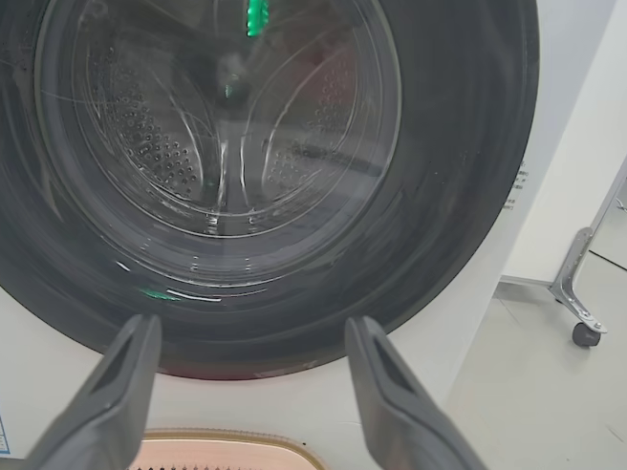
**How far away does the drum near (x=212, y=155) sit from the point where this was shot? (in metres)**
About 0.419 m.

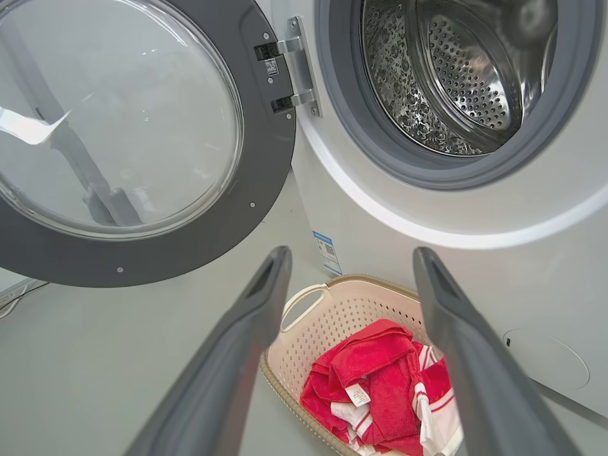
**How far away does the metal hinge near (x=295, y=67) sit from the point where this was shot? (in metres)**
About 0.418 m.

